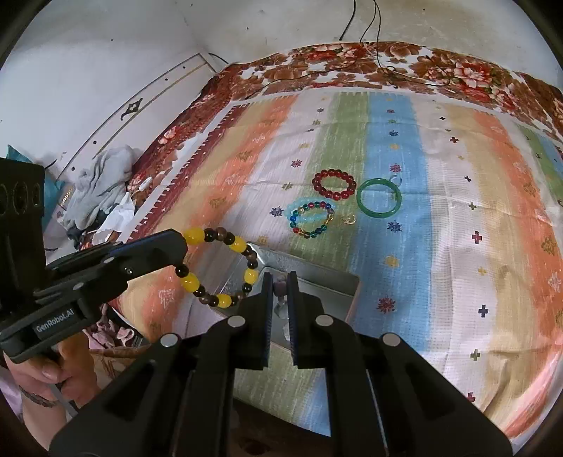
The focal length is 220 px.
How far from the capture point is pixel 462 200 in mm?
259

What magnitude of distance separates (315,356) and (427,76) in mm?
904

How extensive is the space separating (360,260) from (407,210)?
11.1 centimetres

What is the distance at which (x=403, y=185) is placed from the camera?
31.2 centimetres

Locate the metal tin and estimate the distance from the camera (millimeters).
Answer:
(317,278), 248 millimeters

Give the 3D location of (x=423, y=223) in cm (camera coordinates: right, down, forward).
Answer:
(20.7, -0.6, 26.6)

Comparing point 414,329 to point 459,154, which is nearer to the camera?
point 414,329

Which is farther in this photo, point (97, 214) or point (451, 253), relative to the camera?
point (97, 214)

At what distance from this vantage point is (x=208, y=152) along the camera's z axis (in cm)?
55.7

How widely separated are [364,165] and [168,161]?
0.588 meters

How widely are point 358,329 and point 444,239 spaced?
0.174 metres

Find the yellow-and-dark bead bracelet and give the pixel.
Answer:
[218,265]

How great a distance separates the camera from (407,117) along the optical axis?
40.7cm

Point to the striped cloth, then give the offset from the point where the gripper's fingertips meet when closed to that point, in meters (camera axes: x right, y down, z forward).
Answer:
(440,246), offset (0.218, -0.010, 0.109)

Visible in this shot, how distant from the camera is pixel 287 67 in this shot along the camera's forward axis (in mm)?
760

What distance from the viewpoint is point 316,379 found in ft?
0.655

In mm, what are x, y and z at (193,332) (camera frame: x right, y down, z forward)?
(-129, 154, 270)

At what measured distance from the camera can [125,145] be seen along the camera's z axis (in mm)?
650

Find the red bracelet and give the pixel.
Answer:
[333,184]

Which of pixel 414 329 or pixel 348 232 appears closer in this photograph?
pixel 414 329

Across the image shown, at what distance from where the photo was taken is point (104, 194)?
0.523 m
